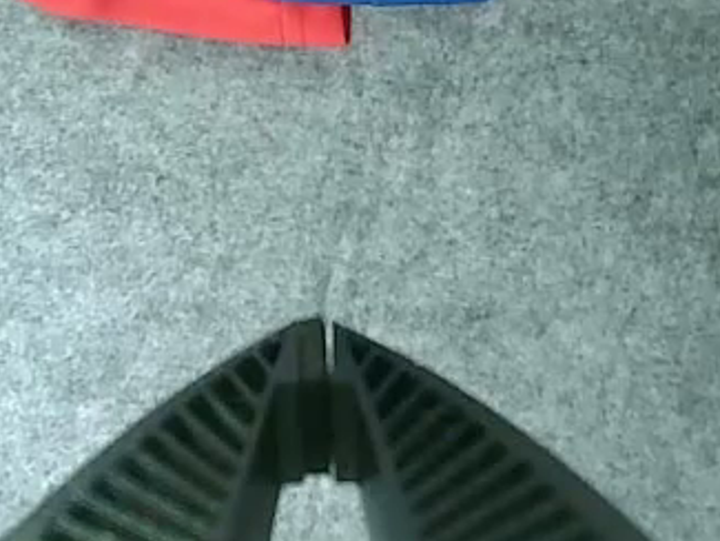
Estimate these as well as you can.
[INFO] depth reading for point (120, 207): 27.4 centimetres
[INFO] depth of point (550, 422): 26.4 centimetres
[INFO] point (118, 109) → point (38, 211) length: 3.5 centimetres
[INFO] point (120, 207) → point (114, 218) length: 0.4 centimetres
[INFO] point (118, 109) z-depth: 27.3 centimetres
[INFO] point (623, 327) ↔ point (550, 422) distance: 3.1 centimetres
